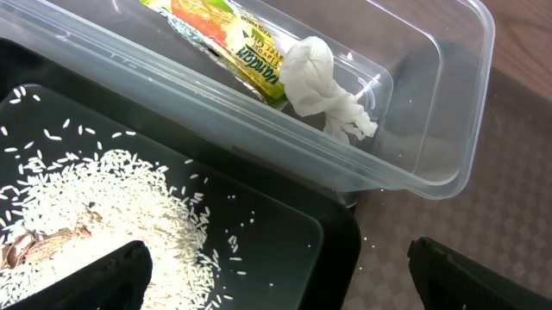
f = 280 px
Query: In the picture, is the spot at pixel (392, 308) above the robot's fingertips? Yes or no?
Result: No.
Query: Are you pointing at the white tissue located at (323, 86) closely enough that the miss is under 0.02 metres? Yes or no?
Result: No.
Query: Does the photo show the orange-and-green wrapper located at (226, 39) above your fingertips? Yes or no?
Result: Yes.
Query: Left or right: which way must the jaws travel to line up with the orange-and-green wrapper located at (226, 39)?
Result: left
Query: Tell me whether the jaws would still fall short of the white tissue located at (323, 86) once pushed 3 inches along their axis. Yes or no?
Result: Yes.
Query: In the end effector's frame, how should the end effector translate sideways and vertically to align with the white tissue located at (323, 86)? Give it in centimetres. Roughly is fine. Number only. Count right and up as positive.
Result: [3, 3]
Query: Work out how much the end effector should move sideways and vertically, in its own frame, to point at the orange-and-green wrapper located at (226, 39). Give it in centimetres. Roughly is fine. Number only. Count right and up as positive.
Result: [-4, 6]
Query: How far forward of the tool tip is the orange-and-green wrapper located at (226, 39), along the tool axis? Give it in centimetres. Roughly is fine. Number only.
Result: 17
